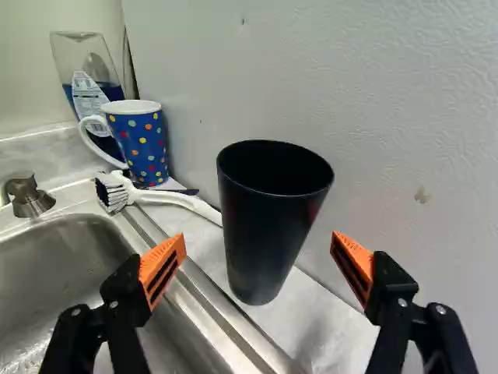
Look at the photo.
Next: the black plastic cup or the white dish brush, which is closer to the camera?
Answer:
The black plastic cup.
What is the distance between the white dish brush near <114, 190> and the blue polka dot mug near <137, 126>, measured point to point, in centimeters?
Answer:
10.5 cm.
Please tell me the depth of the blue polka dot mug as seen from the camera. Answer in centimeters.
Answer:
29.0 cm.
